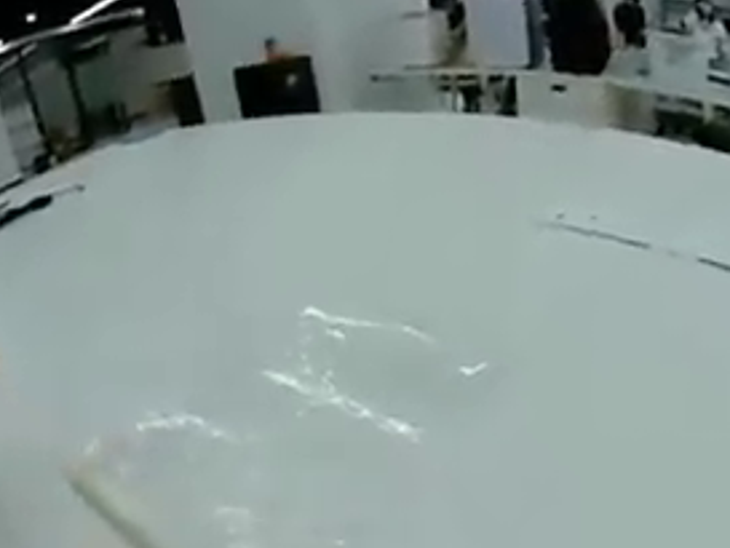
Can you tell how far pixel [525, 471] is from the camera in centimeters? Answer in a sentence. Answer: I'd say 25 centimeters.
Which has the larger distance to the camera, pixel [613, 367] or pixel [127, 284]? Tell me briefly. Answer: Pixel [127, 284], by depth.
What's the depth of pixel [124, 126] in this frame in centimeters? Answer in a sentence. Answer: The depth is 476 centimeters.
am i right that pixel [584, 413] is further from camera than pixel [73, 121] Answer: no
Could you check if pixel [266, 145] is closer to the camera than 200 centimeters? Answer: yes
